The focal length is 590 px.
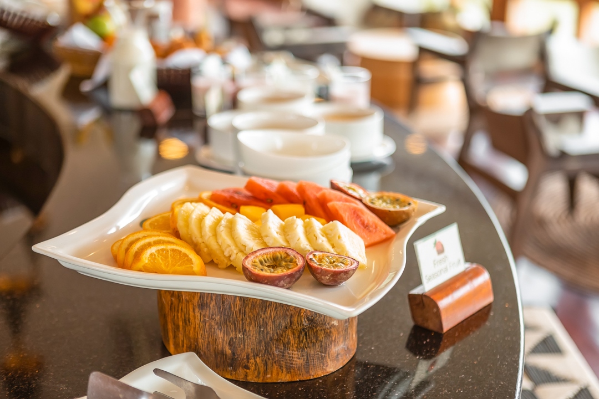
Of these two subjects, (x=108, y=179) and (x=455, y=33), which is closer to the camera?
(x=108, y=179)

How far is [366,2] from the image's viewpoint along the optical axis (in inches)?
278

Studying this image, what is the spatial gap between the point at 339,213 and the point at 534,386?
2.82 feet

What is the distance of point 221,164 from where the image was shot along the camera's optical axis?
52.2 inches

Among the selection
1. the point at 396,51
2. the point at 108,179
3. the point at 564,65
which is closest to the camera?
the point at 108,179

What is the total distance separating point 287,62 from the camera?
2148mm

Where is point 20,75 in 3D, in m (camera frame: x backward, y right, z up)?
(-2.27, -1.08, 0.48)

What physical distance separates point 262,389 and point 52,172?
1.26 metres

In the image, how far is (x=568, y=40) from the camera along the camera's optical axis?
10.2 ft

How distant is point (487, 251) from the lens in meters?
1.06

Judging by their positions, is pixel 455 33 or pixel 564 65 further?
pixel 455 33

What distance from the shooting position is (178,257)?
0.70 meters

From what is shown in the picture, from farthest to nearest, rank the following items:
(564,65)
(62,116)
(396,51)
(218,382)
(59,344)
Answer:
1. (396,51)
2. (564,65)
3. (62,116)
4. (59,344)
5. (218,382)

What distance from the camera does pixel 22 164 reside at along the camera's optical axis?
6.44 ft

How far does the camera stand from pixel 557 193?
10.8 feet

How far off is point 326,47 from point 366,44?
171 centimetres

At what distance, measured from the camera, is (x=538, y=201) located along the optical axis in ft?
10.6

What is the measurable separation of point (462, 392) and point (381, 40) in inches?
194

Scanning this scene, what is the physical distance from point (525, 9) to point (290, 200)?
5904 mm

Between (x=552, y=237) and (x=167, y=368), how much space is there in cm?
253

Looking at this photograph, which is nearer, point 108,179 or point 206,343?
point 206,343

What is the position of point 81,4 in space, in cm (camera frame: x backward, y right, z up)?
(-253, -94, 84)

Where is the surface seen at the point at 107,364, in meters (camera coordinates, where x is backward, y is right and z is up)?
(-0.75, -0.25, -0.21)
